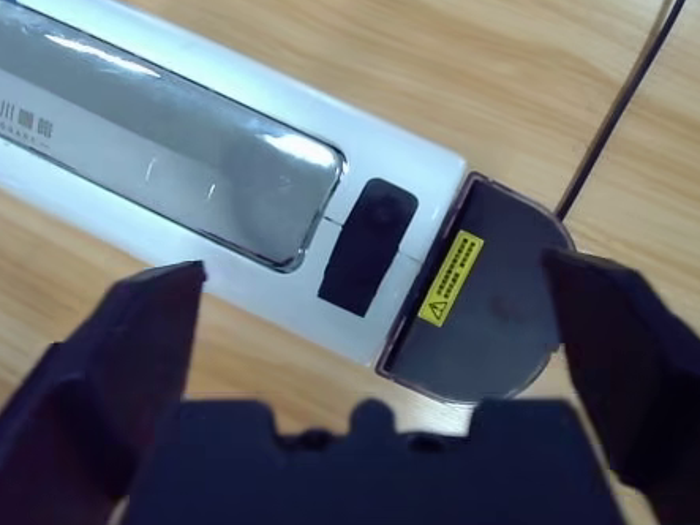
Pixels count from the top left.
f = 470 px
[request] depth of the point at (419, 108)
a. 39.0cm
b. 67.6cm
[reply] a.
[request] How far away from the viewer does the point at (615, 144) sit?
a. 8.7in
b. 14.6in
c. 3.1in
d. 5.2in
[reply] b.
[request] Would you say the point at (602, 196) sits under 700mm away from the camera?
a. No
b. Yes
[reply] b.
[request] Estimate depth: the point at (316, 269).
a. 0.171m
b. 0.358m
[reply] a.
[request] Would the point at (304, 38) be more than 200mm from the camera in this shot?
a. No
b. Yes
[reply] b.
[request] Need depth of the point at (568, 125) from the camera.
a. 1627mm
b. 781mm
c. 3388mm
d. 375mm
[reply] d.
